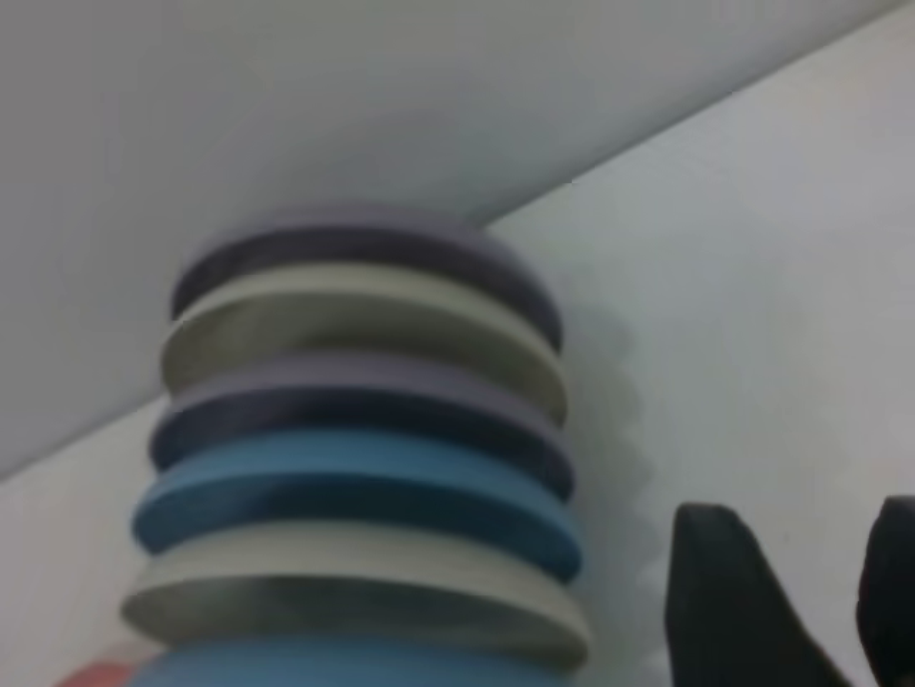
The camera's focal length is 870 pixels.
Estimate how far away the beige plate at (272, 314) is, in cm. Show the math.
Actual size ≈ 16.5 cm
Opposite edges: (177, 321), (550, 348)
Size in pixels = √((550 - 177)² + (348 - 321)²) = 374 px
Distance = focal length · actual size / size in pixels = 870 · 16.5 / 374 = 38.4 cm
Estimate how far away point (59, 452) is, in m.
0.708
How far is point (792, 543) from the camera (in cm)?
38.9
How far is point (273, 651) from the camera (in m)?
0.282
